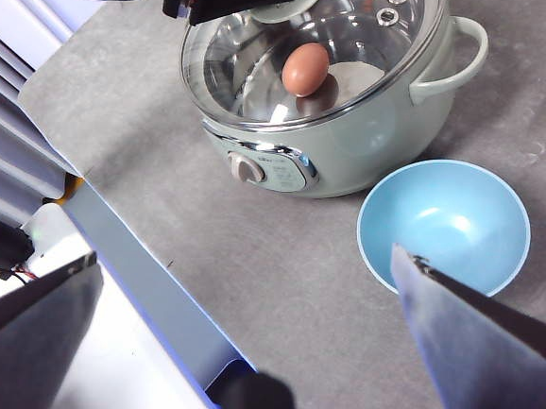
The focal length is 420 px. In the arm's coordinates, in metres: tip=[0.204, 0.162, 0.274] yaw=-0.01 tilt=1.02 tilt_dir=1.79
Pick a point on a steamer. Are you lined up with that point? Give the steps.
Steamer: pixel (337, 141)
Going straight down, the gripper lands at: (364, 393)
Gap right in the picture ≈ 0.019 m, ignoring height (the point only appears left of the landing spot because of the viewpoint)
Gap up in the picture ≈ 0.162 m
Picture right, in the arm's axes = (cos(yaw), sin(yaw)) = (cos(-0.01), sin(-0.01)) = (1.000, -0.010)
Picture up, in the arm's axes = (-sin(yaw), cos(yaw)) = (0.010, 1.000)
Move = gap right × picture right + gap up × picture up = 0.019 × (1.000, -0.010) + 0.162 × (0.010, 1.000) = (0.021, 0.162) m
Goal = tip + move = (0.204, 0.162) + (0.021, 0.162) = (0.225, 0.324) m
Length of the move = √(0.021² + 0.162²) = 0.163 m
Lined up (within 0.02 m)? 0.163 ≥ 0.02, so no
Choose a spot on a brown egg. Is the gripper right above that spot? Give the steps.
Brown egg: pixel (305, 70)
Going straight down, the gripper lands at: (364, 393)
Gap right in the picture ≈ -0.003 m
Gap up in the picture ≈ 0.273 m
Picture right, in the arm's axes = (cos(yaw), sin(yaw)) = (cos(-0.01), sin(-0.01)) = (1.000, -0.010)
Picture up, in the arm's axes = (-sin(yaw), cos(yaw)) = (0.010, 1.000)
Move = gap right × picture right + gap up × picture up = -0.003 × (1.000, -0.010) + 0.273 × (0.010, 1.000) = (0.000, 0.273) m
Goal = tip + move = (0.204, 0.162) + (0.000, 0.273) = (0.204, 0.435) m
Length of the move = √(0.000² + 0.273²) = 0.273 m
Lined up (within 0.02 m)? 0.273 ≥ 0.02, so no
